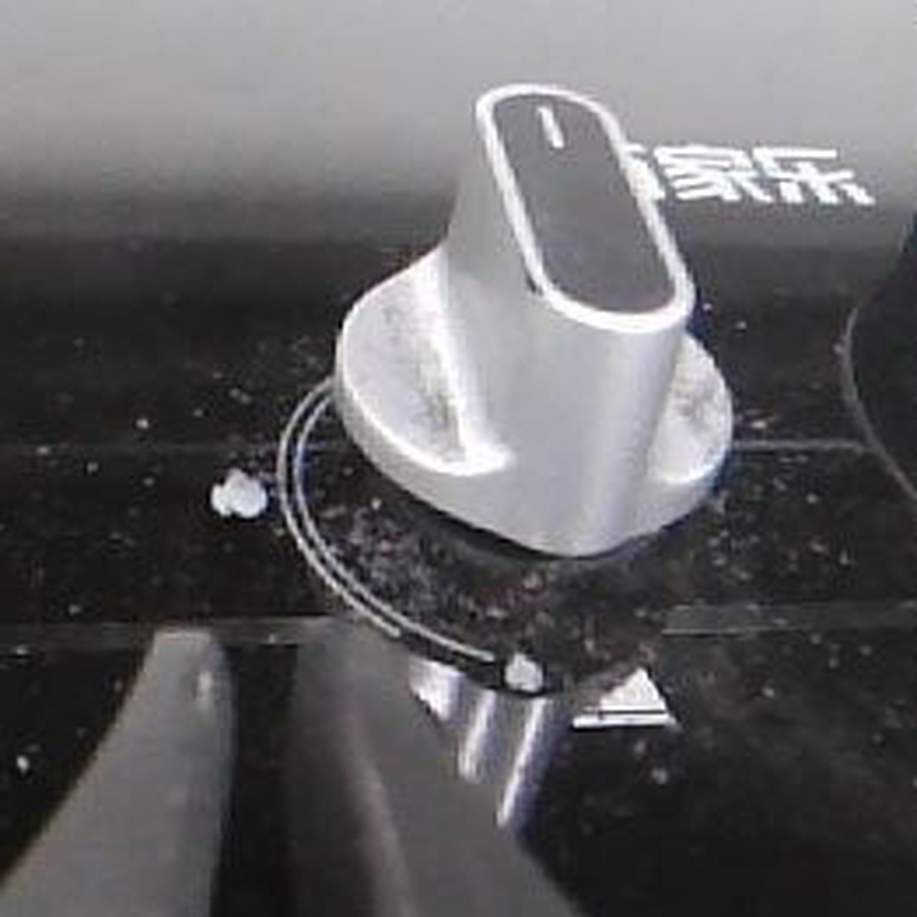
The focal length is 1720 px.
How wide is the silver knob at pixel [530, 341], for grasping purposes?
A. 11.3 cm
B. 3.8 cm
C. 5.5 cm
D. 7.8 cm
B
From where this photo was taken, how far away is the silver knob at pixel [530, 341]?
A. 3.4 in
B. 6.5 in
B
